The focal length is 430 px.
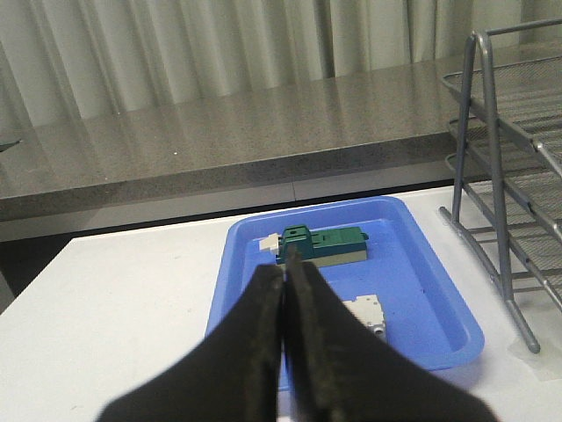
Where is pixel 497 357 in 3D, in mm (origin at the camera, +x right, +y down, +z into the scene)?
(194, 149, 391)

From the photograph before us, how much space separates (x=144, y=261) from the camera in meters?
0.663

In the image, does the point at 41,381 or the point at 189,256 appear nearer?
the point at 41,381

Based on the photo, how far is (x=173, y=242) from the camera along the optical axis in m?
0.704

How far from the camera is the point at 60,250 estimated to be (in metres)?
0.812

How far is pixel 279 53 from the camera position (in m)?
1.189

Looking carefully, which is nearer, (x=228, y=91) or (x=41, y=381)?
(x=41, y=381)

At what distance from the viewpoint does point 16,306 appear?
618mm

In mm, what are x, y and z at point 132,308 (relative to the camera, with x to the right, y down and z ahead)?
(-194, 151, 561)

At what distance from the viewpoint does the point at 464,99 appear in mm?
473

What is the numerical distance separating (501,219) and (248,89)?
3.152 ft

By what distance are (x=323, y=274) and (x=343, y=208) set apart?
0.136 m

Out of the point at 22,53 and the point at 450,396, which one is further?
the point at 22,53

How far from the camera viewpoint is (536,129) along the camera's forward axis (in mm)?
465

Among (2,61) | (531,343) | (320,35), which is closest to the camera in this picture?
(531,343)

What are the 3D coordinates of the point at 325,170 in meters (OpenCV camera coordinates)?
(0.072, -0.035, 0.707)

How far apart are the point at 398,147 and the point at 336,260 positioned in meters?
0.231

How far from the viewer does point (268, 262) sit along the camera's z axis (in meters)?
0.592

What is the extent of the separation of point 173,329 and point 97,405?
0.358ft

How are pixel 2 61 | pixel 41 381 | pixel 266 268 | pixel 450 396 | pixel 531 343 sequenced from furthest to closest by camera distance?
pixel 2 61, pixel 41 381, pixel 531 343, pixel 266 268, pixel 450 396

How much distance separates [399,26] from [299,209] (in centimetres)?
72.7

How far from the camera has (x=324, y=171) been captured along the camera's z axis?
70.9 centimetres
